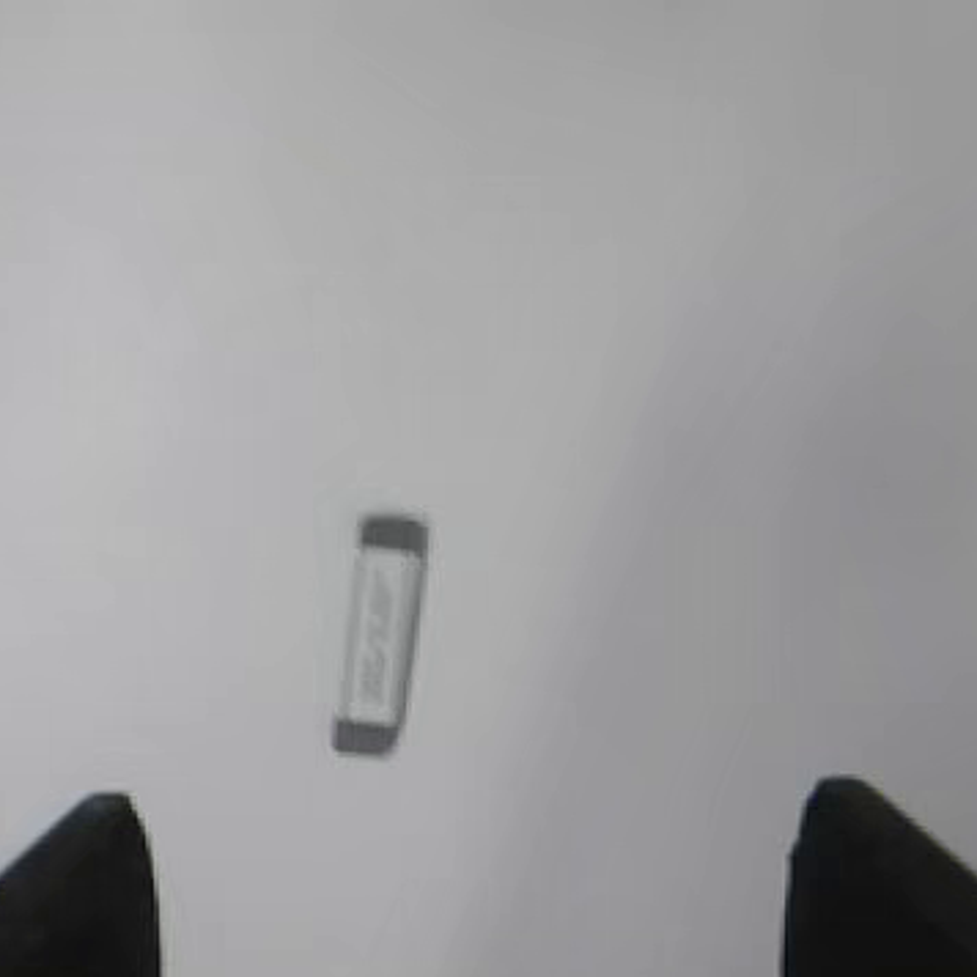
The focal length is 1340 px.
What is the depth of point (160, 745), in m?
0.34
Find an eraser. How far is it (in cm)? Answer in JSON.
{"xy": [393, 542], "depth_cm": 33.3}
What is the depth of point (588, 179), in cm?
33.0
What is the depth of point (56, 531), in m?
0.34
